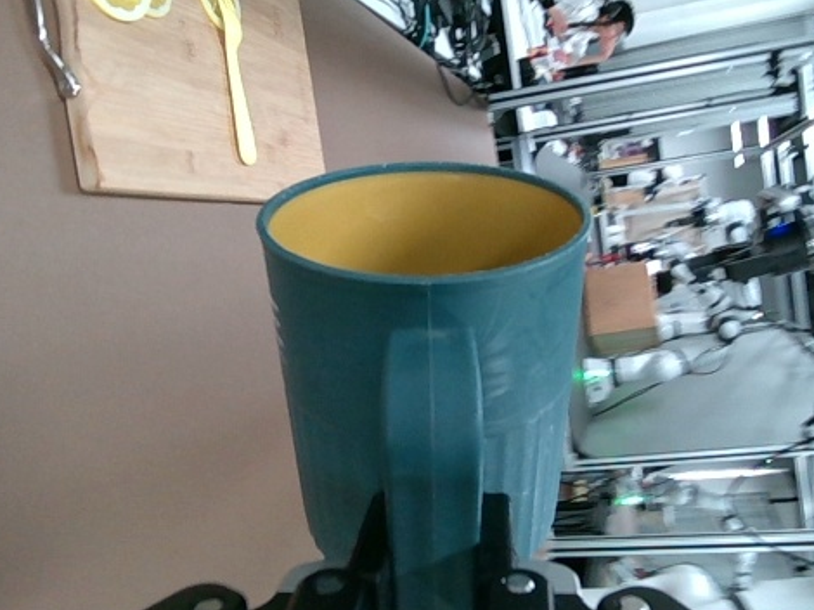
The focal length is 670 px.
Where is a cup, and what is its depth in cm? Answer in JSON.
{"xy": [428, 279], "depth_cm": 13.1}
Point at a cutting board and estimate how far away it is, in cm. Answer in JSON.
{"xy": [151, 122], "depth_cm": 49.4}
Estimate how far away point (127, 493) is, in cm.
45.2
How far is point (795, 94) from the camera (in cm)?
168.0
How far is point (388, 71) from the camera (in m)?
1.046
